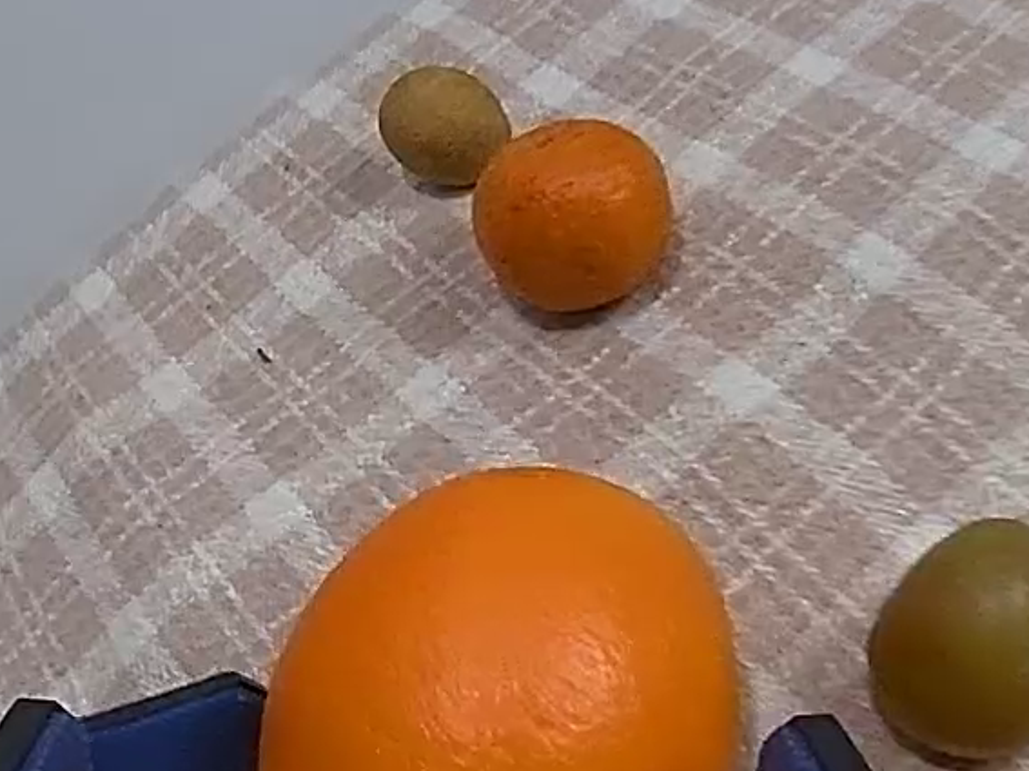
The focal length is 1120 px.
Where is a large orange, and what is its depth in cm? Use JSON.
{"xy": [499, 717], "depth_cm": 12.6}
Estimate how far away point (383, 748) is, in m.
0.13
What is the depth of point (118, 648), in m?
0.22
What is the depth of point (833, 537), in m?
0.17
